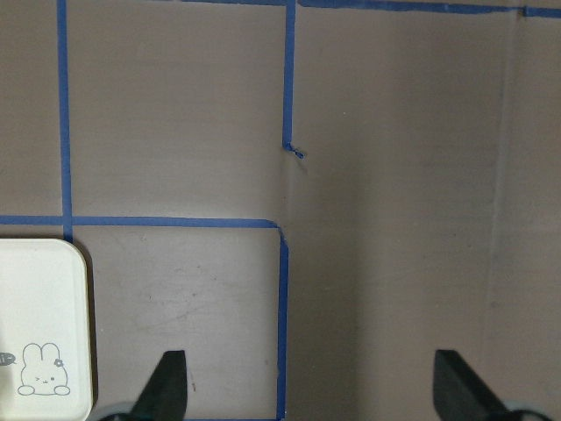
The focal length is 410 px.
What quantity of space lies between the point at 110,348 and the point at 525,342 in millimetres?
486

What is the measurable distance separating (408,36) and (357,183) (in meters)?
0.17

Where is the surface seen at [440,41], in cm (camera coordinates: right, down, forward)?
(17.1, -18.5, 44.0)

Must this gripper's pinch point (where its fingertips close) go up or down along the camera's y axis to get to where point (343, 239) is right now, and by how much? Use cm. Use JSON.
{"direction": "up", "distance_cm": 2.6}

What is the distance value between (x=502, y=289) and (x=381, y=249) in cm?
15.1

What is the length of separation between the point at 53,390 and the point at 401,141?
487mm

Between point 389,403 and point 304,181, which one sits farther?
point 389,403

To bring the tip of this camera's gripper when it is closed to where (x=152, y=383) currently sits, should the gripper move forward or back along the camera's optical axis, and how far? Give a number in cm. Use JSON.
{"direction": "back", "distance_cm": 4.0}

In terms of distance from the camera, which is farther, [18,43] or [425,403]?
[425,403]

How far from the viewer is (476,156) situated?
455 mm

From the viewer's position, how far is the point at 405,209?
459mm

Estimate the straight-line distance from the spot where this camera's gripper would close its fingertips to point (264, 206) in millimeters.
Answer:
302

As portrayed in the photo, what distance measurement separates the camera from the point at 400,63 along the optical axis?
1.448ft

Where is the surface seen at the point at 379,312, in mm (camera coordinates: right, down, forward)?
(112, 116, 471)

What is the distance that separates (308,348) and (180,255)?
182 millimetres

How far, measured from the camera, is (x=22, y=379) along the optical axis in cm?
46.4

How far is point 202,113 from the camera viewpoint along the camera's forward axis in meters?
0.44

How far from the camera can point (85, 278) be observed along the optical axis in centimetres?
45.1

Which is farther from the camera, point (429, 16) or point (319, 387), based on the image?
point (319, 387)

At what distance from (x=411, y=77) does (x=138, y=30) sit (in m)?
0.30

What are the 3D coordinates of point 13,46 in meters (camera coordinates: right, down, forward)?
(-0.284, -0.175, 0.427)

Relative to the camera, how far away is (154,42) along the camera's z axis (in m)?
0.43

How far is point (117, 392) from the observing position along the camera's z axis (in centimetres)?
47.1

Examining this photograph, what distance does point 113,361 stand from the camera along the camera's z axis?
0.47 meters

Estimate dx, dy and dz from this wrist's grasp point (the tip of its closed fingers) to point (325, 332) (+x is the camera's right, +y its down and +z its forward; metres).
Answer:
(0.037, 0.082, 0.311)
